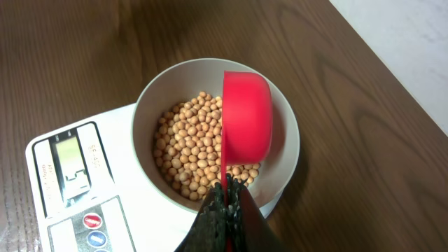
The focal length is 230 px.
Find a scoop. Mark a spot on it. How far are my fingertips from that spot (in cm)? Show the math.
Where the fingertips would meet: pixel (221, 208), depth ≈ 9.5 cm
Scoop: pixel (246, 126), depth ≈ 12.7 cm
Ahead = object depth − fingertip depth = 12.7 − 9.5 = 3.2 cm
Right of the fingertips ≈ 1.4 cm
Down from the fingertips ≈ -3.4 cm
Distance = √(ahead² + right² + down²) = √(3.2² + 1.4² + (-3.4)²) = 4.9 cm
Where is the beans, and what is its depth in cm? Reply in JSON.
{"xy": [189, 151], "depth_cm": 18.4}
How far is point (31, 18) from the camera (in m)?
0.272
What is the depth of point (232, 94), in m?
0.129
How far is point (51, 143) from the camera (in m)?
0.200
